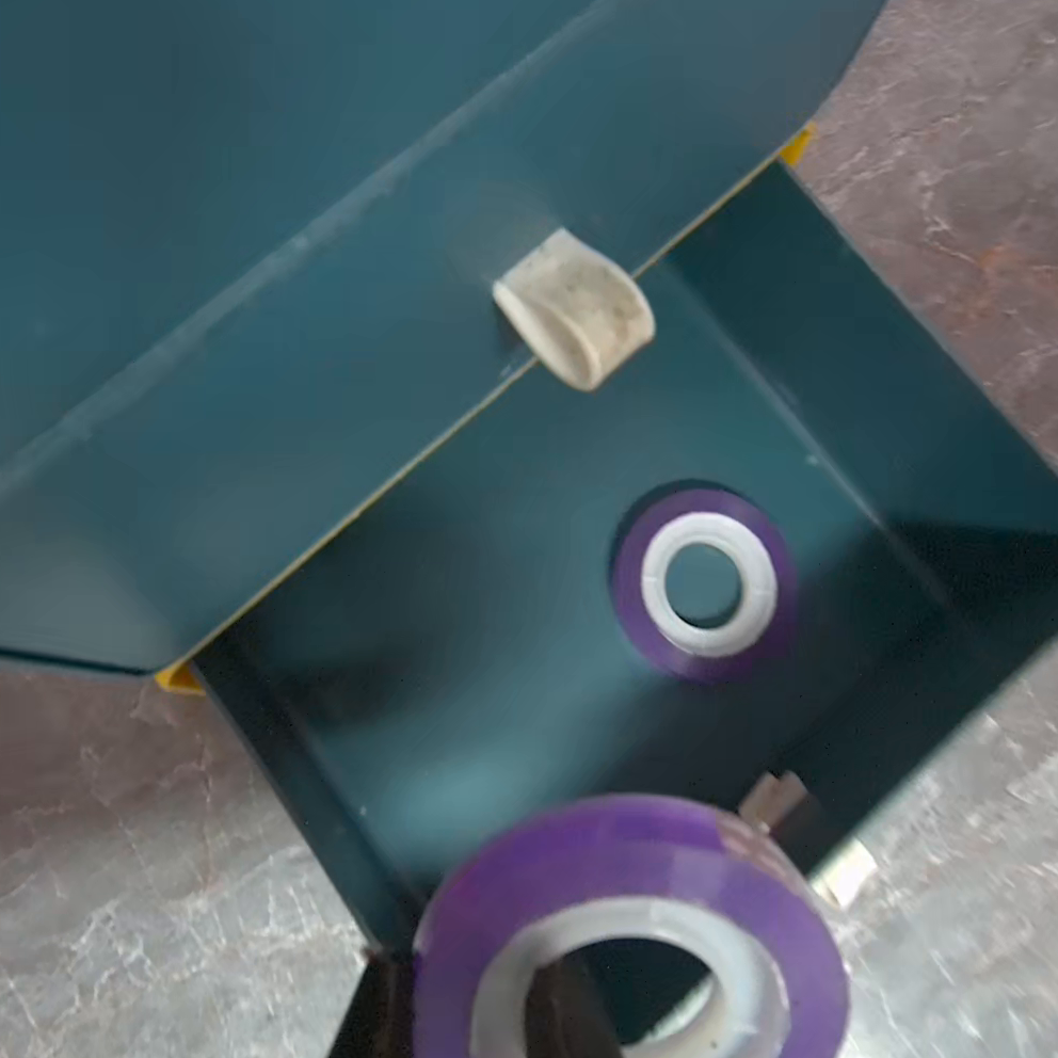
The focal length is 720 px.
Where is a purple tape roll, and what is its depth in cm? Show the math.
Position in the image: (703, 516)
Edge pixels: (621, 626), (786, 544)
Size in pixels = sqrt((786 - 621)**2 + (626 - 544)**2) = 184 px
Actual size ~ 5.6 cm
Depth = focal length * actual size / size in pixels = 720 * 5.6 / 184 = 21.9 cm
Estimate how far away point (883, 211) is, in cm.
24.9
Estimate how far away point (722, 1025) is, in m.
0.09
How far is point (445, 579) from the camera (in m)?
0.22
